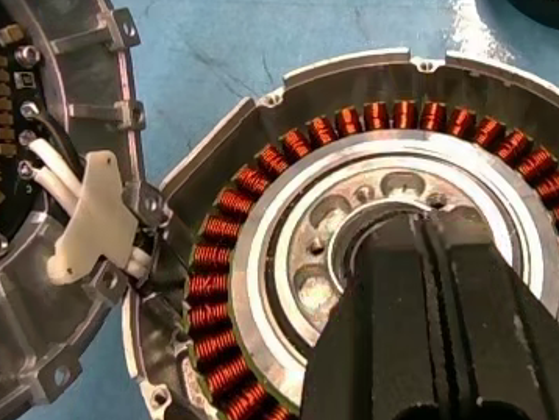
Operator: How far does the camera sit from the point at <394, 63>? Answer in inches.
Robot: 5.1
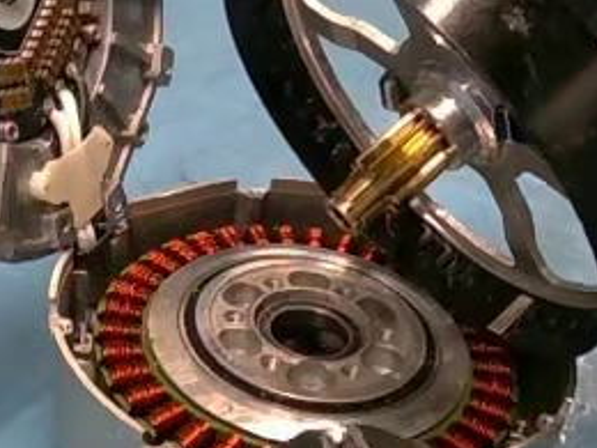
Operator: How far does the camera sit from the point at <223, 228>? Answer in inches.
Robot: 7.6
